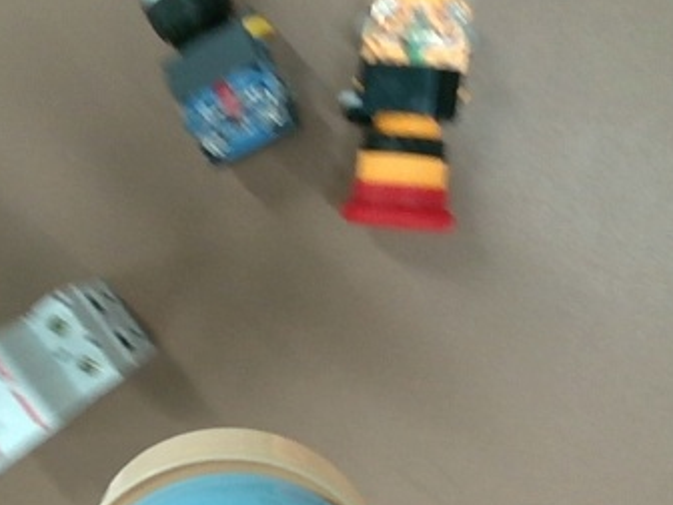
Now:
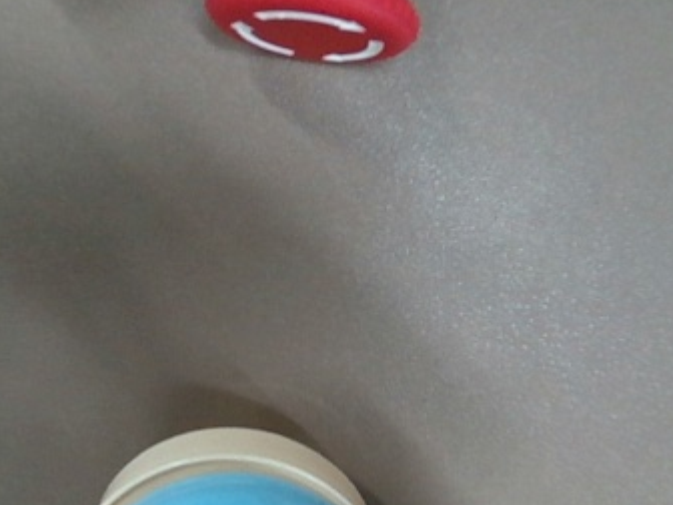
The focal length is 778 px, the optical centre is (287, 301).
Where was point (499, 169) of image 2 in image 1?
[518, 282]
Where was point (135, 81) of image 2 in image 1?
[304, 241]
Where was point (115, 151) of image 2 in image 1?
[295, 279]
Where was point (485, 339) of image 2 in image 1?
[514, 381]
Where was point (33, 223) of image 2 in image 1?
[251, 319]
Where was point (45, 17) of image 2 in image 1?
[254, 208]
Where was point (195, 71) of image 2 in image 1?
[338, 234]
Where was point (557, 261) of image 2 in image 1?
[556, 335]
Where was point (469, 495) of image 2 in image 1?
[508, 471]
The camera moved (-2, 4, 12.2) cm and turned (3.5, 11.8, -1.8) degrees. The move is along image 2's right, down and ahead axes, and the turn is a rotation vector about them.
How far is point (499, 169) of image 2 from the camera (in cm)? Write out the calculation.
In image 1: (518, 282)
Lens distortion: small
Corrected for the turn = (518, 282) rotated by (-3.5, -11.8, 1.8) degrees = (351, 334)
Shift in y = 334 - 169 = 165 px
Pixels from centre = 334 - 301 = 33 px
Depth = (focal length * move down - pixels from centre * move ahead) / shift = (778 * 4 - 33 * 12.2) / 165 = (3112 - 402.6) / 165 = 2709.4 / 165 = 16.4 cm
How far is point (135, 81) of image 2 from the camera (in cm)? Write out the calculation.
In image 1: (304, 241)
Lens distortion: small
Corrected for the turn = (304, 241) rotated by (-3.5, -11.8, 1.8) degrees = (143, 286)
Shift in y = 286 - 81 = 205 px
Pixels from centre = 286 - 301 = -15 px
Depth = (focal length * move down - pixels from centre * move ahead) / shift = (778 * 4 - (-15) * 12.2) / 205 = (3112 - (-183)) / 205 = 3295 / 205 = 16.1 cm
